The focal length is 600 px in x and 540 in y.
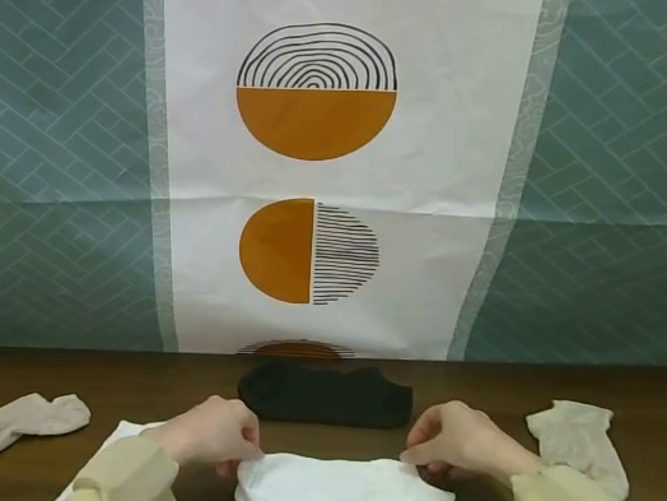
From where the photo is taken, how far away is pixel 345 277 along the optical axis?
701 mm

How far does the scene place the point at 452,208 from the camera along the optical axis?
2.081 feet

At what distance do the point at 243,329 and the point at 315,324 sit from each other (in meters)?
0.086

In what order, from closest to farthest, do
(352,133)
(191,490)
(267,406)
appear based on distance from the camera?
(191,490)
(352,133)
(267,406)

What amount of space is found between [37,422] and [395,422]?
37.3 cm

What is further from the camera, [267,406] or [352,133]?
[267,406]

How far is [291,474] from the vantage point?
0.559 m

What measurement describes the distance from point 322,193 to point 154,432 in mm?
314

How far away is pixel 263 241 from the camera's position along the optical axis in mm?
665

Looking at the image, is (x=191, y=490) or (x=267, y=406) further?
(x=267, y=406)

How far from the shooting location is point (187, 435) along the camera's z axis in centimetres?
44.7

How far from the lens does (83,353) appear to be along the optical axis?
0.749 metres

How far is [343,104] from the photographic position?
0.591 meters

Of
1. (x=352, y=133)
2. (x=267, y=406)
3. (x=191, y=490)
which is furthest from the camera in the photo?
(x=267, y=406)

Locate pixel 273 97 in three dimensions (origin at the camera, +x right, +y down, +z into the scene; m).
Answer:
(-0.057, -0.167, 0.586)

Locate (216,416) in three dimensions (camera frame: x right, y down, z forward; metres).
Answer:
(-0.094, 0.150, 0.489)

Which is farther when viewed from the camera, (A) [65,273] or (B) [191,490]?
(A) [65,273]

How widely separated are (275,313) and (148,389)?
17.6cm

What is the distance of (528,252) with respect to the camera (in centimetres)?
66.7

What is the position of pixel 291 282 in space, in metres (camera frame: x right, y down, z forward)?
(-0.048, 0.041, 0.688)

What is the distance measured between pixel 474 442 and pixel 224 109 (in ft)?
1.300

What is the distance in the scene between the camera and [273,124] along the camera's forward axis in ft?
1.966

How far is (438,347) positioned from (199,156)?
384 millimetres
